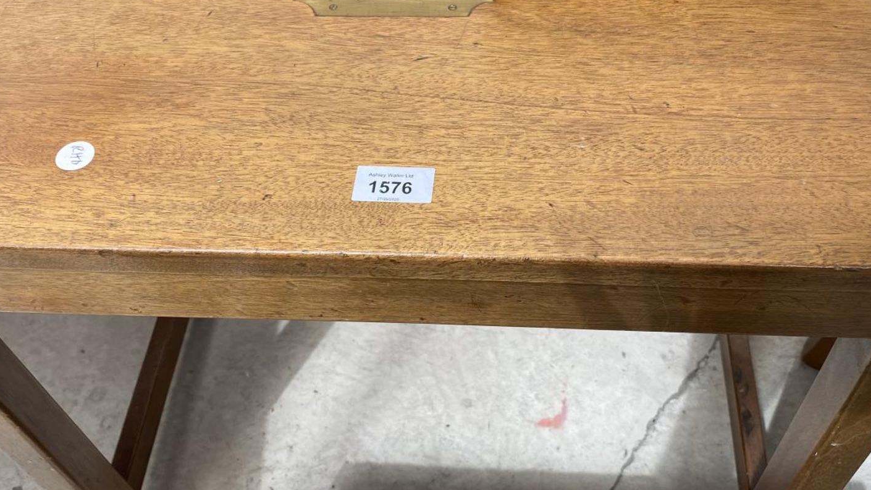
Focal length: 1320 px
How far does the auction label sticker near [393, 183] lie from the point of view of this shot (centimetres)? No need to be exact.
Roughly 69 centimetres.
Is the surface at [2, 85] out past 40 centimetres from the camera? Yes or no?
Yes.
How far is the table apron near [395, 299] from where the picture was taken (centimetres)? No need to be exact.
Roughly 70 centimetres.
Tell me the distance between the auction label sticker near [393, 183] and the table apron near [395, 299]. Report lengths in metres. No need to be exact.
Roughly 0.06 metres.
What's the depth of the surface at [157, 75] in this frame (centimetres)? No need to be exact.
Roughly 75 centimetres.
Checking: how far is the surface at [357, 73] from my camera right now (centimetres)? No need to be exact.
Roughly 74 centimetres.
